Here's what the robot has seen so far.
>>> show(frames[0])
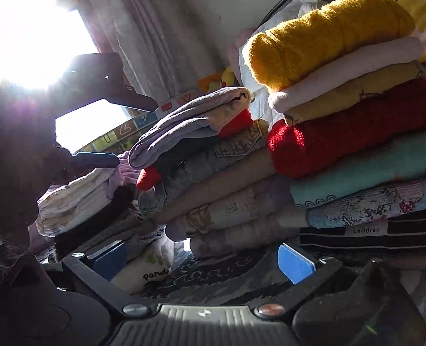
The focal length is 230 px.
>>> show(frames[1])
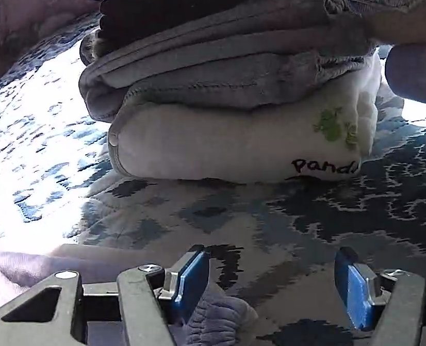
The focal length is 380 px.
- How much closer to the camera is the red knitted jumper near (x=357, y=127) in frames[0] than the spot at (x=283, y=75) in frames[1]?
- 58 mm
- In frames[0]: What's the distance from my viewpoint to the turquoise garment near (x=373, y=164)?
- 168 mm
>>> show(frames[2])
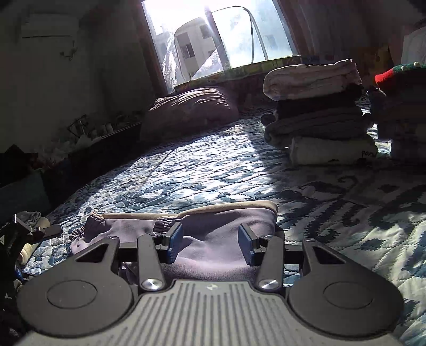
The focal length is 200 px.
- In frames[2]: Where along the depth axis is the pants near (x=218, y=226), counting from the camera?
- 246 mm
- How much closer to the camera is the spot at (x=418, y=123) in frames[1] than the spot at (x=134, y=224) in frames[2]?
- 76 mm
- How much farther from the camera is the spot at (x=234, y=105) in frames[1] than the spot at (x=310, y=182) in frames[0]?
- 46 mm
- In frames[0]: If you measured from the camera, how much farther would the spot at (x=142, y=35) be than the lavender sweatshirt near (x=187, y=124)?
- 1199 mm
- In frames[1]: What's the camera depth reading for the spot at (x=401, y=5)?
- 161 mm
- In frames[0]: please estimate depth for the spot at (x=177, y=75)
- 1613 mm
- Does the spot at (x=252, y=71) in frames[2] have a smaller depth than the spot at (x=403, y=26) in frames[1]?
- no
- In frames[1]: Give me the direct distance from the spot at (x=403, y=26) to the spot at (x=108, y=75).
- 235 mm
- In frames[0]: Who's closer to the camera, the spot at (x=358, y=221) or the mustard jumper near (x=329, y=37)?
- the mustard jumper near (x=329, y=37)
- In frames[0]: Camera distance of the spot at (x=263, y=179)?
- 294 mm
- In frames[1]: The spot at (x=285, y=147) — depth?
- 234 mm
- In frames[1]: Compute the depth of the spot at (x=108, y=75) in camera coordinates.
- 314 mm
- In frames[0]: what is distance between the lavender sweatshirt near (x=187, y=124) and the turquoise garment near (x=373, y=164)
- 201 mm
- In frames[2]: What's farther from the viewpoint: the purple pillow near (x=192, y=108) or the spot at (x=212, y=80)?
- the spot at (x=212, y=80)
